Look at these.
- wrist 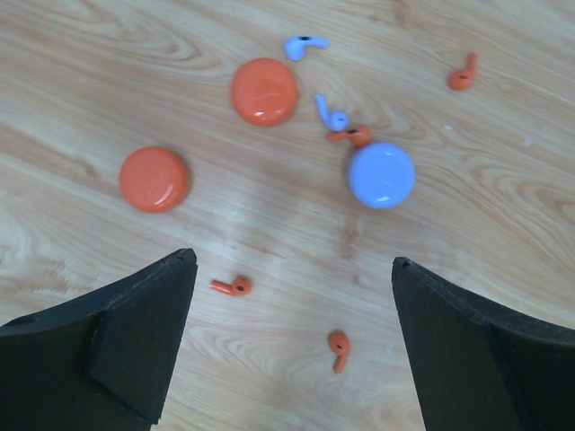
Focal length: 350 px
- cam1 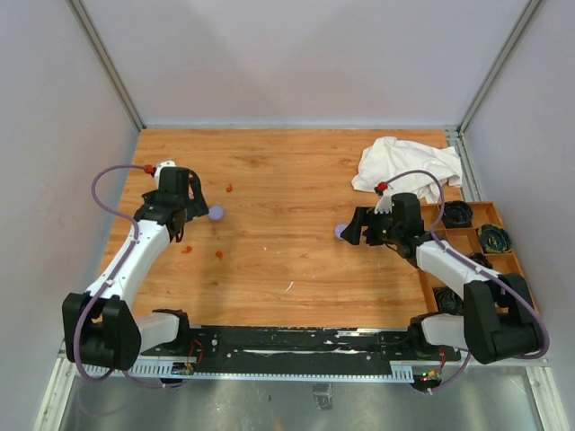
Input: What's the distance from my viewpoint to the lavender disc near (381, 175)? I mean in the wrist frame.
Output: 254 mm
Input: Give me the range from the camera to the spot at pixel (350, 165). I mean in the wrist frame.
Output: 261 mm
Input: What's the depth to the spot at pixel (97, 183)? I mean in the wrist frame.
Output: 271 mm
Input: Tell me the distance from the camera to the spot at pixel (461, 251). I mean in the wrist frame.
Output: 279 mm
